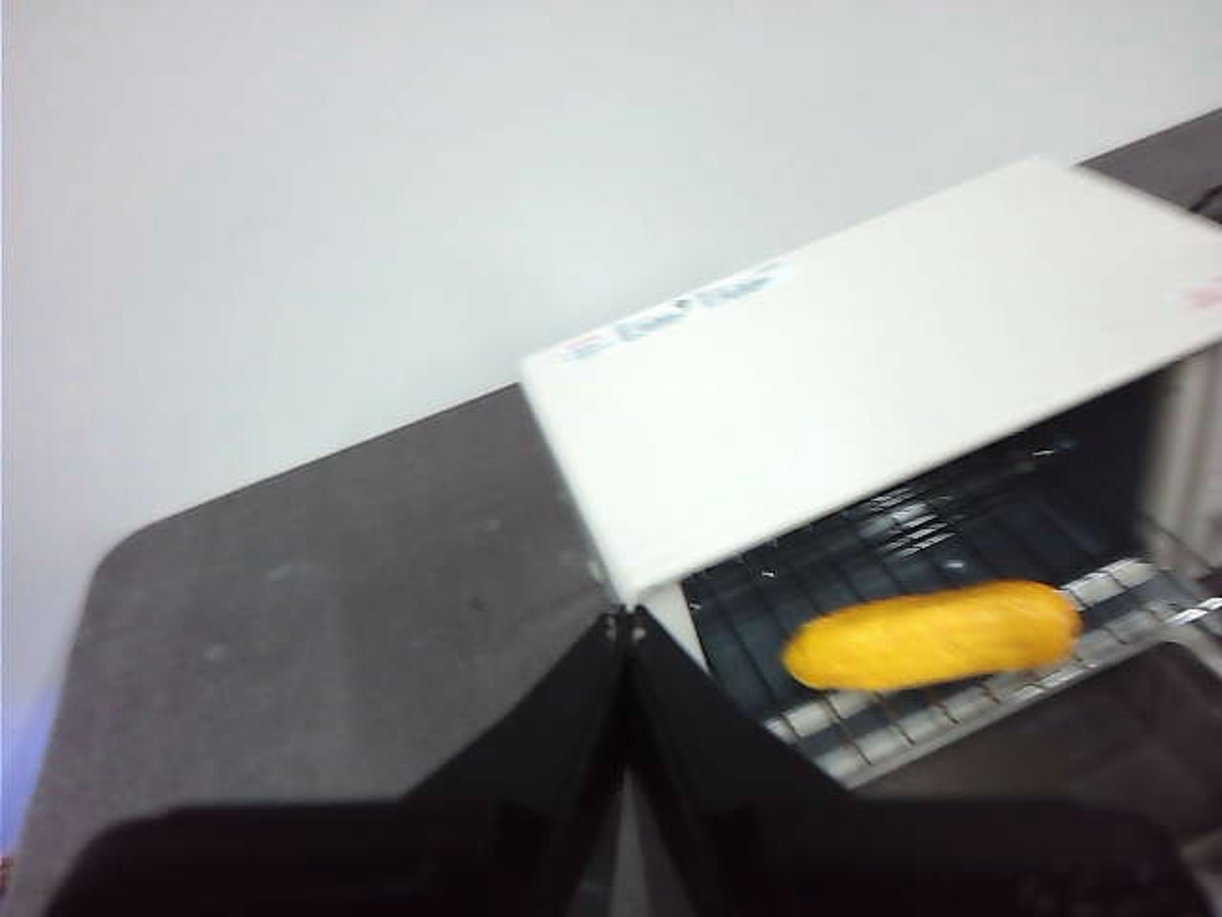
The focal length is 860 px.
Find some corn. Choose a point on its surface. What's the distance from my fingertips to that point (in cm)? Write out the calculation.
Where the fingertips would meet: pixel (632, 667), depth ≈ 12.3 cm
Corn: pixel (905, 640), depth ≈ 40.6 cm
Ahead = object depth - fingertip depth = 40.6 - 12.3 = 28.3 cm
Right of the fingertips ≈ 13.0 cm
Down from the fingertips ≈ 5.5 cm
Distance = √(ahead² + right² + down²) = √(28.3² + 13.0² + 5.5²) = 31.6 cm
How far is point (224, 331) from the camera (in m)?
0.748
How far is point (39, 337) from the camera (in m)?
0.707
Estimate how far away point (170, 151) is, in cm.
66.0
